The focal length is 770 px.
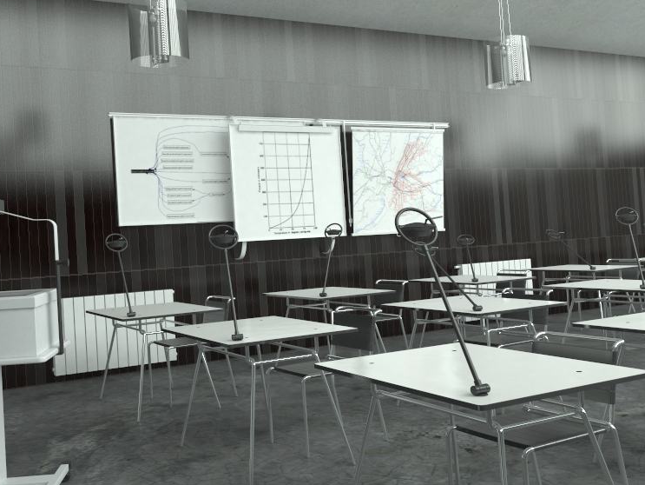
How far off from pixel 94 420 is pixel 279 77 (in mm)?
3904

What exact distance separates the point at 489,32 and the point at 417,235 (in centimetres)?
704

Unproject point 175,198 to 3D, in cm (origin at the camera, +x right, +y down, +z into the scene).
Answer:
(-132, -39, 686)

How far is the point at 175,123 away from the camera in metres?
6.88

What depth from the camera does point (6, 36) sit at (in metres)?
6.19

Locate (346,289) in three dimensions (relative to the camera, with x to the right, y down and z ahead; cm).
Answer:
(20, 38, 629)

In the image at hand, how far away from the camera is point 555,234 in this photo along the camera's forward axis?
7535 millimetres

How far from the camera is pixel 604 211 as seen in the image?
988 cm

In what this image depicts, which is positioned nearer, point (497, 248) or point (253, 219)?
point (253, 219)

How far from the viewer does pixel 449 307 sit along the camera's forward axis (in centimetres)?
229

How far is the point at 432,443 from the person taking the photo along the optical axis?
162 inches

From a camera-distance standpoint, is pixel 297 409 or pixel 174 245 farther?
pixel 174 245

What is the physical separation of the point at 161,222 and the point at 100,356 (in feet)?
4.16

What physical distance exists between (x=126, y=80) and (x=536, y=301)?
4.05 m

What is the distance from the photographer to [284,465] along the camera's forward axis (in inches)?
152

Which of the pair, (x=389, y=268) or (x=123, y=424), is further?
(x=389, y=268)

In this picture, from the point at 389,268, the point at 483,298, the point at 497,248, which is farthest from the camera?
the point at 497,248

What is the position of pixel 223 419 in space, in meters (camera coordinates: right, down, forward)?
(-0.62, 1.10, 4.85)

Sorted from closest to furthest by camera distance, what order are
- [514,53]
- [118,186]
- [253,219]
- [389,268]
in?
[514,53] → [118,186] → [253,219] → [389,268]

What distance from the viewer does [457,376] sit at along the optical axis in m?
2.49

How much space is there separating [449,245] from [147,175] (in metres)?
3.51

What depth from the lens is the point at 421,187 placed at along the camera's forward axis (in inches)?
324

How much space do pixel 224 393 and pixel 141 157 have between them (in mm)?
2304
